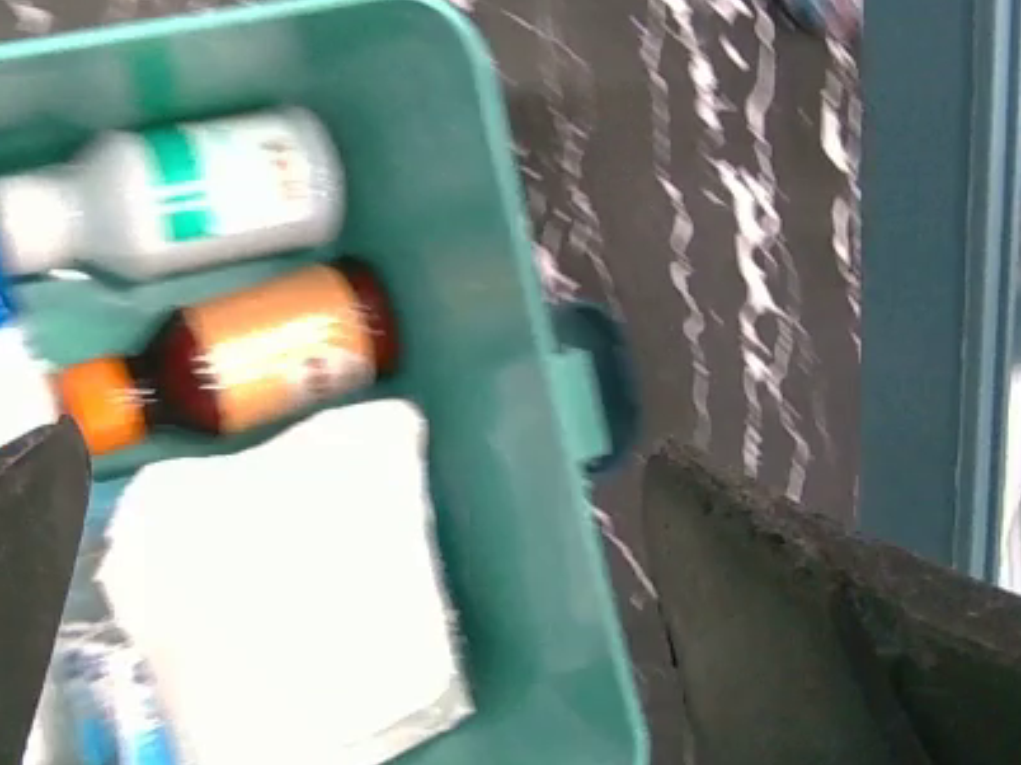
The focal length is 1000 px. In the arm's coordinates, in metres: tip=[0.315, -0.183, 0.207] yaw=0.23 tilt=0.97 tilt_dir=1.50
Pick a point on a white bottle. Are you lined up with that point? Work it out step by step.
White bottle: at (153, 202)
Where the gripper would land if lowered straight down: (160, 410)
Offset right in the picture: about -0.006 m
Offset up in the picture: about 0.058 m
Picture right, in the arm's axes = (cos(yaw), sin(yaw)) = (cos(0.23), sin(0.23)) = (0.974, 0.228)
Picture up, in the arm's axes = (-sin(yaw), cos(yaw)) = (-0.228, 0.974)
Move = offset right * picture right + offset up * picture up = -0.006 * (0.974, 0.228) + 0.058 * (-0.228, 0.974) = (-0.019, 0.055) m
New position = tip + move = (0.315, -0.183) + (-0.019, 0.055) = (0.296, -0.128) m
Distance to move = sqrt((-0.019)^2 + 0.055^2) = 0.058 m
Lined up (within 0.02 m)? 0.058 >= 0.02, so no
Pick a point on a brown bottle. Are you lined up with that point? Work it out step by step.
Brown bottle: at (232, 362)
Where the gripper would land if lowered straight down: (160, 410)
Offset right in the picture: about 0.018 m
Offset up in the picture: about 0.014 m
Picture right, in the arm's axes = (cos(yaw), sin(yaw)) = (cos(0.23), sin(0.23)) = (0.974, 0.228)
Picture up, in the arm's axes = (-sin(yaw), cos(yaw)) = (-0.228, 0.974)
Move = offset right * picture right + offset up * picture up = 0.018 * (0.974, 0.228) + 0.014 * (-0.228, 0.974) = (0.014, 0.018) m
New position = tip + move = (0.315, -0.183) + (0.014, 0.018) = (0.329, -0.165) m
Distance to move = sqrt(0.014^2 + 0.018^2) = 0.023 m
Lined up (within 0.02 m)? 0.023 >= 0.02, so no
